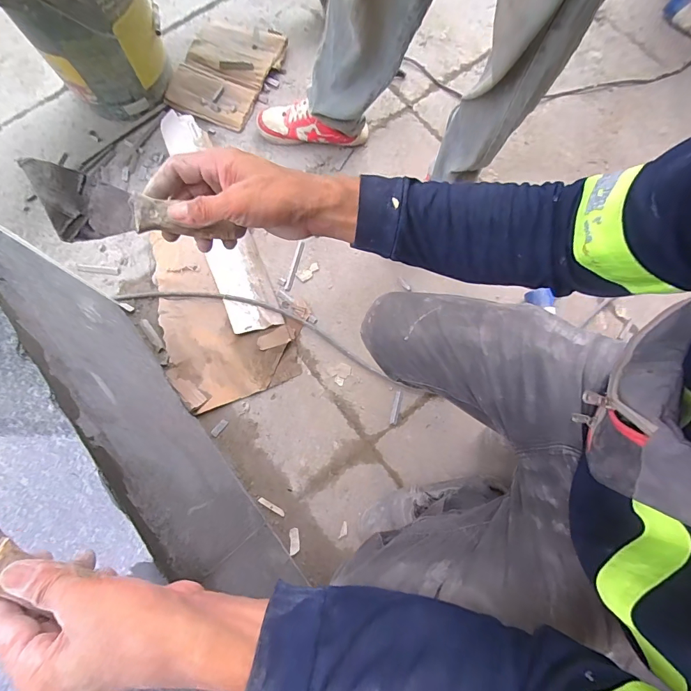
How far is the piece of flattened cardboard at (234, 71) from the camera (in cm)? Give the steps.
Opposite edges: (257, 28), (202, 120)
Actual size ≈ 27.7 cm
Size in the image = sqrt((257 - 202)^2 + (120 - 28)^2) = 107 px
Focal length ≈ 380 px
Distance from the camera = focal length * actual size / size in the image = 380 * 27.7 / 107 = 98.4 cm
